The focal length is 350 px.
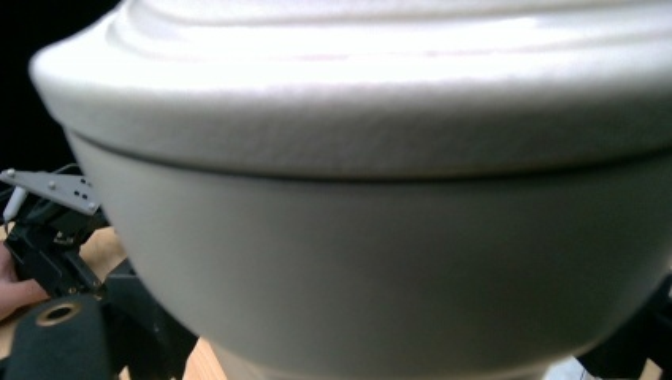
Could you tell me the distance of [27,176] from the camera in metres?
0.319

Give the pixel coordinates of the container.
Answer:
(397,238)

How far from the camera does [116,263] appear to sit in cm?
40.5

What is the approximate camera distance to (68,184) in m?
0.352

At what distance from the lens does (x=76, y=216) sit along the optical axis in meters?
0.356
